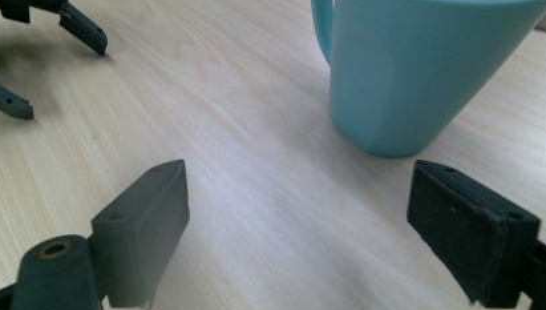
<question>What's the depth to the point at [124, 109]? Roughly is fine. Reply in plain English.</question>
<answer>Depth: 22 cm.</answer>
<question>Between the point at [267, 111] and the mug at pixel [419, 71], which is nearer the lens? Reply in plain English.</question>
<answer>Looks like the mug at pixel [419, 71].</answer>
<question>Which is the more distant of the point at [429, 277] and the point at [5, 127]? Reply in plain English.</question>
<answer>the point at [5, 127]</answer>
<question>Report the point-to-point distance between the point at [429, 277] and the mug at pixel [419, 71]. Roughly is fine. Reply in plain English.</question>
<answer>They're about 10 cm apart.</answer>
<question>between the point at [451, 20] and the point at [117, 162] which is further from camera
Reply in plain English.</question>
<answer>The point at [117, 162] is farther.</answer>
